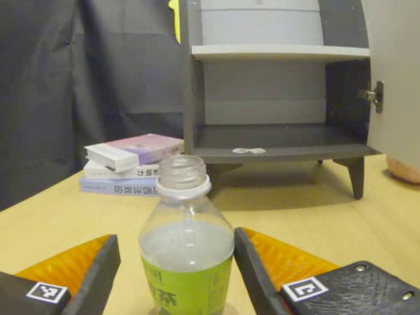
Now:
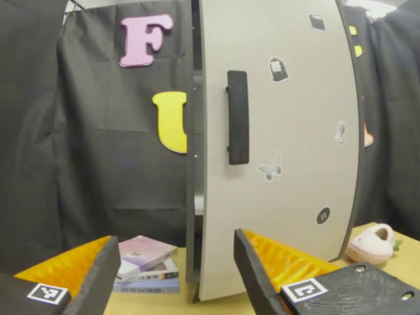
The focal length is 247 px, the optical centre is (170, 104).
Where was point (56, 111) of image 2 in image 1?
[74, 24]
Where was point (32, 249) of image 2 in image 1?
[42, 165]
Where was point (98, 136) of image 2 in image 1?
[115, 45]
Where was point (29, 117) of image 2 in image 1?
[46, 31]
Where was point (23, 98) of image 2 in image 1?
[40, 14]
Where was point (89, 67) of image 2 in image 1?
out of view
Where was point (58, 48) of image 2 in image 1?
out of view
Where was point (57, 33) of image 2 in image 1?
out of view
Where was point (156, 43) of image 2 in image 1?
out of view
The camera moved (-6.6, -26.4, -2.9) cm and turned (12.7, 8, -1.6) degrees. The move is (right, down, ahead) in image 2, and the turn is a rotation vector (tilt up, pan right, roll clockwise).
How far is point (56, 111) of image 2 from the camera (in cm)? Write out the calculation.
In image 1: (74, 24)
Lens distortion: too large to triangulate
Depth ~ 124.3 cm
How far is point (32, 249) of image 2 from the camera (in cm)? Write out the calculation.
In image 1: (42, 165)
Lens distortion: too large to triangulate
Depth ~ 82.6 cm
